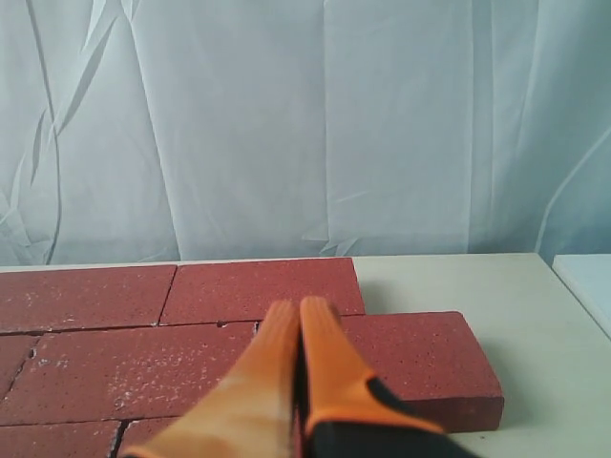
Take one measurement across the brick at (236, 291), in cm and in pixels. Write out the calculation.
Real span ≈ 23.4 cm
Edge pixels: (169, 295), (357, 286)
Span in the image = √((357 - 169)² + (295 - 286)²) = 188 px
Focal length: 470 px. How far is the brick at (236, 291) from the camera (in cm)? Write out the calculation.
Depth = focal length × real span / span in the image = 470 × 23.4 / 188 = 58.5 cm
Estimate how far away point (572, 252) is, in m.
0.772
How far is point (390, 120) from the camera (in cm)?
66.7
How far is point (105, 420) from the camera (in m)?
0.428
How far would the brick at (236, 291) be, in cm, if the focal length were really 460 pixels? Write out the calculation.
Depth = focal length × real span / span in the image = 460 × 23.4 / 188 = 57.3 cm
